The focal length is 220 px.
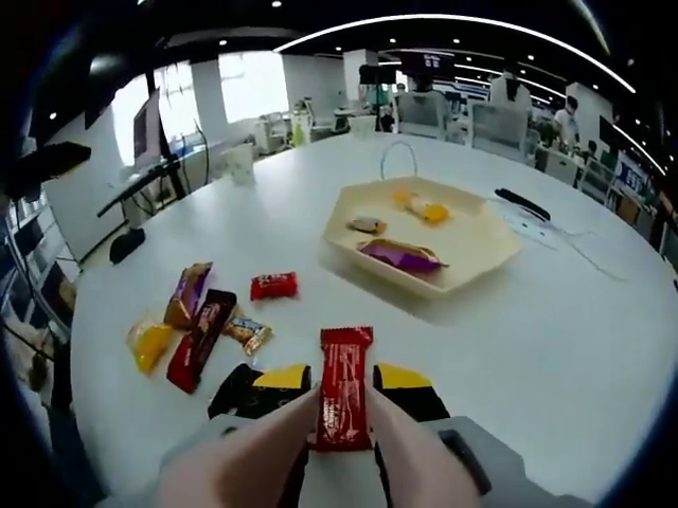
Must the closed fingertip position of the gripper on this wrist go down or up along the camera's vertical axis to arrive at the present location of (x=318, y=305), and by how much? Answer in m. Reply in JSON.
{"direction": "up", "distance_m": 0.020}

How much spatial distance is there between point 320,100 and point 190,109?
320.9 centimetres

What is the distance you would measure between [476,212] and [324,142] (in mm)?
648

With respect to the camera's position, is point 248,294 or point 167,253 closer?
point 248,294

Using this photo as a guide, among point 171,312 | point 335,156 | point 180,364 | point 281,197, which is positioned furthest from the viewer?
point 335,156

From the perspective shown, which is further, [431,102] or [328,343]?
[431,102]

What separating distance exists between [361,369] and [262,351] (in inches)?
2.99

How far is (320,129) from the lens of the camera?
3.069 m

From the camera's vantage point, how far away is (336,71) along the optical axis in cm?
438.6

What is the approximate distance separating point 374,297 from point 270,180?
37.0 centimetres

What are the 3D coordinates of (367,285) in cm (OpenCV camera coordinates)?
(2.1, 2.0, 19.3)

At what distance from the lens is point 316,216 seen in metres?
0.294

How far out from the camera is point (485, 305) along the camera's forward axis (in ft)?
0.532

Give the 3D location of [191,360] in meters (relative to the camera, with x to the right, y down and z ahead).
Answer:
(-0.114, 0.074, 0.129)

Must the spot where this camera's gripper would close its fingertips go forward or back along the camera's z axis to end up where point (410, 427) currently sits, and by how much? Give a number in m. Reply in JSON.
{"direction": "back", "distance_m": 0.072}

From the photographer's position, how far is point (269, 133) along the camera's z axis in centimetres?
368.3

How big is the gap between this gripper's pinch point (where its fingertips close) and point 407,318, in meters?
0.054

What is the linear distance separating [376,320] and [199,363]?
14.1cm

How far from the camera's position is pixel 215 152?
5.473 ft

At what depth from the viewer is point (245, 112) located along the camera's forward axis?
366.1cm

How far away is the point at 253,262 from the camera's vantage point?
0.228m

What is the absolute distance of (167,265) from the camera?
24.1cm

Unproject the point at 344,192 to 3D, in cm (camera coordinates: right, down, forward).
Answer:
(0.3, -8.9, 27.4)

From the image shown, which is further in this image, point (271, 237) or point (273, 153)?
point (273, 153)

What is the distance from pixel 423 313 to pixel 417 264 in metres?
0.041

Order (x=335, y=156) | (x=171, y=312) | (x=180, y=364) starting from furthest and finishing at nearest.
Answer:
(x=335, y=156) → (x=171, y=312) → (x=180, y=364)

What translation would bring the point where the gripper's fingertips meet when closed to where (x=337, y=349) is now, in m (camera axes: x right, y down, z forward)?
(-0.014, -0.002, 0.003)
